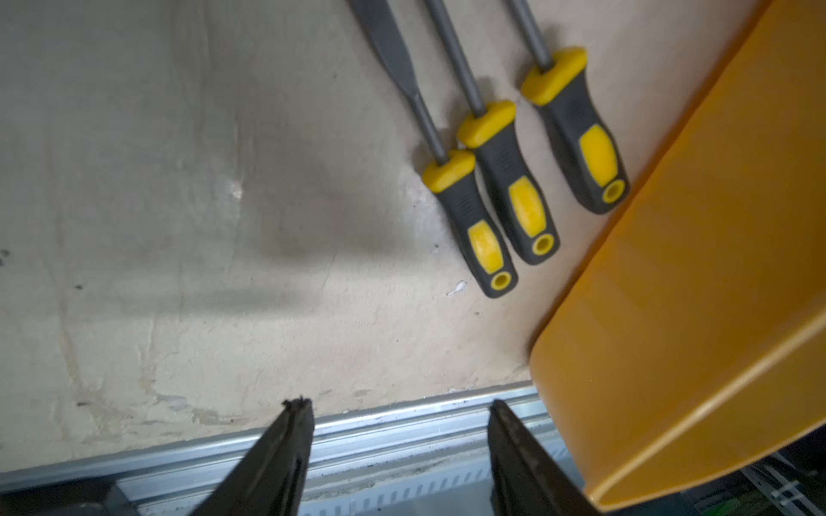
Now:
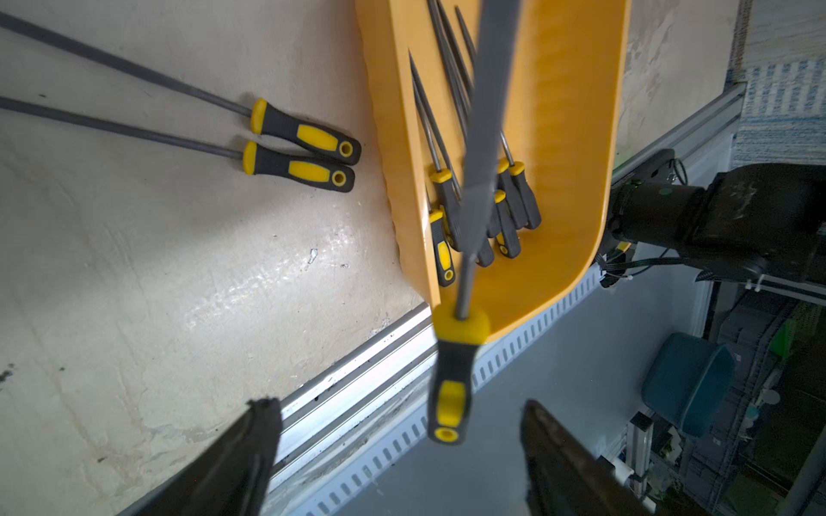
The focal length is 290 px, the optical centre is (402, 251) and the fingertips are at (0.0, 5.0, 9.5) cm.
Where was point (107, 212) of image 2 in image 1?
[252, 98]
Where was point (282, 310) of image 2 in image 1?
[382, 331]
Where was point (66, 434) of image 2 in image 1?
[49, 363]
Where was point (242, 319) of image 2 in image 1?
[333, 323]
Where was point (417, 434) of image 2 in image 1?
[417, 493]
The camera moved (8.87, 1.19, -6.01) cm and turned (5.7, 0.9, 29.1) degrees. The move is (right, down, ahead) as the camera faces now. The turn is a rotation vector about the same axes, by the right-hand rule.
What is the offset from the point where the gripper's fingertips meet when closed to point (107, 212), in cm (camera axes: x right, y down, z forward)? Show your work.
In image 1: (252, 98)
Lens distortion: small
With the camera's turn undone = (252, 98) rotated by (-5.7, -0.9, -29.1) degrees = (204, 220)
Shift in x = 204 − 107 = 97 px
Pixels from centre = 204 − 402 = -198 px
Depth = (focal length × move right − pixels from centre × move ahead) / shift = (290 × 8.87 − (-198) × (-6.01)) / 97 = (2572.3 − 1189.98) / 97 = 1382.32 / 97 = 14.3 cm
Right of the camera = (x − centre x) × depth / focal length = (107 − 402) × 14.3 / 290 = -14.5 cm
Down from the camera = (y − centre y) × depth / focal length = (212 − 251) × 14.3 / 290 = -1.9 cm
From the fingertips = (right, down, depth) − fingertips = (-14.5, -1.9, 14.3) − (0.0, 5.0, 9.5) = (-14.5, -6.9, 4.8) cm
Would closing now pinch that exact spot? no
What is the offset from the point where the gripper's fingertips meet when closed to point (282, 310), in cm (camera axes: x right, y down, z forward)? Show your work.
In image 1: (382, 331)
Lens distortion: small
With the camera's turn undone = (382, 331) rotated by (-5.7, -0.9, -29.1) degrees = (427, 363)
Shift in x = 427 − 282 = 145 px
Pixels from centre = 427 − 402 = 25 px
Depth = (focal length × move right − pixels from centre × move ahead) / shift = (290 × 8.87 − 25 × (-6.01)) / 145 = (2572.3 − (-150.25)) / 145 = 2722.55 / 145 = 18.8 cm
Right of the camera ≈ -7.8 cm
Down from the camera ≈ 3.6 cm
From the fingertips = (right, down, depth) − fingertips = (-7.8, 3.6, 18.8) − (0.0, 5.0, 9.5) = (-7.8, -1.4, 9.3) cm
Would closing now pinch that exact spot? no
